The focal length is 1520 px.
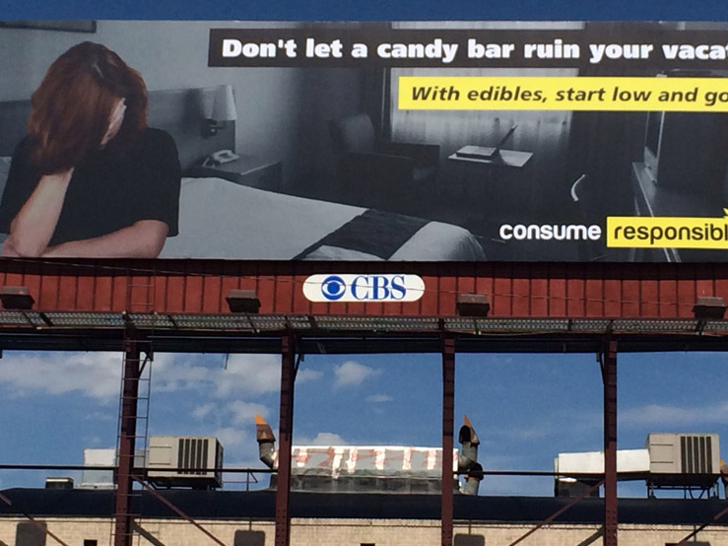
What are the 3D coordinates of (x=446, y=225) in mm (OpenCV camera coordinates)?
(2499, -1443, 45886)

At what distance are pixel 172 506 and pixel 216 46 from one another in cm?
1419

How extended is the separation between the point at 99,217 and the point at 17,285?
3242 millimetres

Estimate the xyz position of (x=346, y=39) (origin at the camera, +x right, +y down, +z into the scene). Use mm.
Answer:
(-553, -7256, 47297)

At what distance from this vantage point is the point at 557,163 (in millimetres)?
46053

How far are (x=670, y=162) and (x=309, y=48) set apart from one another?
11.6 metres

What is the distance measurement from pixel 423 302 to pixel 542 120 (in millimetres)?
6676

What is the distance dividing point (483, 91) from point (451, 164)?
2.50 metres

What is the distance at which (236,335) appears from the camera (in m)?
46.8

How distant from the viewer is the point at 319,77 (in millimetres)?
47109

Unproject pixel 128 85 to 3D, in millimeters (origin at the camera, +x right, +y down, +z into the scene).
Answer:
(-7361, -5869, 47620)

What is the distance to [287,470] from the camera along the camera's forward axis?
44.8 m

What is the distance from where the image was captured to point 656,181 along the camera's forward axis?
4592cm

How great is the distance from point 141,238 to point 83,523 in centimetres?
880

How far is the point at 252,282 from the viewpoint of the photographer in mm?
46073

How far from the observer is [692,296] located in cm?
4532

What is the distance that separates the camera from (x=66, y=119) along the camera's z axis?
156 ft

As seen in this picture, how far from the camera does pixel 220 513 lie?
4769cm
